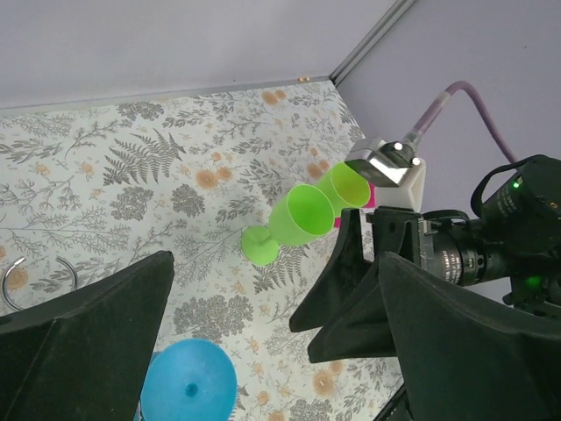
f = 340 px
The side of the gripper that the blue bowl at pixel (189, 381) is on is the left.
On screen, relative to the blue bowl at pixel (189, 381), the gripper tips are higher.
